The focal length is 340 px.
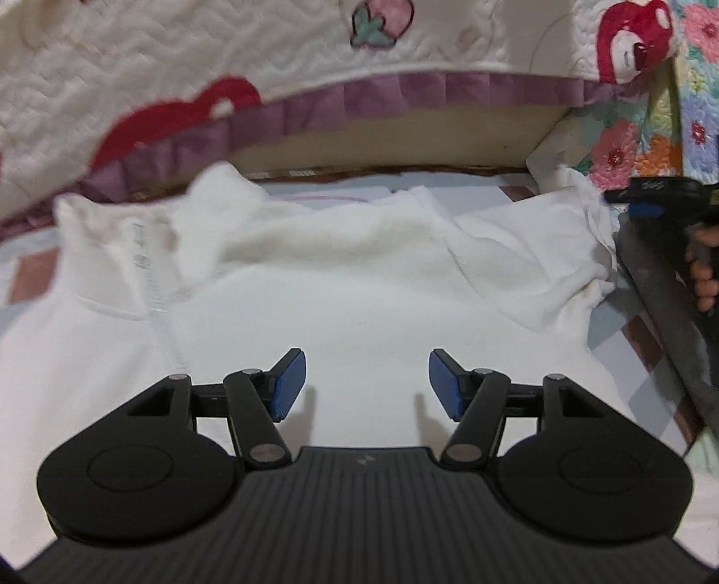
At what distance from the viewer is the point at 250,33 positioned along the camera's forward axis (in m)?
0.228

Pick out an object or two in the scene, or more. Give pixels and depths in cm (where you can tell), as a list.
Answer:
- purple ruffle [404, 90]: 32.0 cm
- folded sleeve [530, 256]
- checked sheet [638, 350]: 29.0 cm
- floral quilt [651, 130]
- cream quilt [224, 67]: 24.3 cm

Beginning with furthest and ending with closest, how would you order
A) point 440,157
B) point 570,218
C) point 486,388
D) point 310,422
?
point 440,157 > point 570,218 > point 310,422 > point 486,388

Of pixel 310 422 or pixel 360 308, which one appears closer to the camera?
pixel 310 422

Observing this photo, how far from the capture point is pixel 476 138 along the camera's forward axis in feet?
1.402

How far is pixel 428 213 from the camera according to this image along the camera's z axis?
0.270m

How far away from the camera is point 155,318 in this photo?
0.644ft

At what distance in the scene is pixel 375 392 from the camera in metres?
0.193

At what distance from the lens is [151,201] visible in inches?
11.65

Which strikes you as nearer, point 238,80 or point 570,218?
point 238,80

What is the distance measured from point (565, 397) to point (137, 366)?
223 millimetres

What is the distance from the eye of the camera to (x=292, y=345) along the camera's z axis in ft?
0.683

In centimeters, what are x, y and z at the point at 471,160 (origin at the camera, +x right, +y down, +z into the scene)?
(16.0, -17.9, 46.3)

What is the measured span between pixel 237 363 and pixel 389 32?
32.8 centimetres

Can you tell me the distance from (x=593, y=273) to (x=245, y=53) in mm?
407

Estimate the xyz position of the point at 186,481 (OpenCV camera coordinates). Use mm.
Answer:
(-33, 38, 49)

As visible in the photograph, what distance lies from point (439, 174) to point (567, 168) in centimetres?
27.2

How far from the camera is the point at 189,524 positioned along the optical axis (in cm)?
3.9
